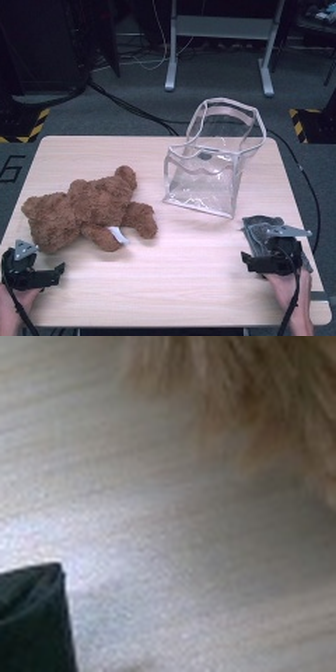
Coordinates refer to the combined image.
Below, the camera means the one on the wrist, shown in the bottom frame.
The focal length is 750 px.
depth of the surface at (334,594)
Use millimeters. 103 mm
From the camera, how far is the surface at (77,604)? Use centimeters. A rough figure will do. 11 cm
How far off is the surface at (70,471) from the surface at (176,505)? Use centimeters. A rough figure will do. 2 cm
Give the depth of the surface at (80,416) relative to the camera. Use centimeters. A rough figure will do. 13 cm
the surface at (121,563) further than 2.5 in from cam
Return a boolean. true
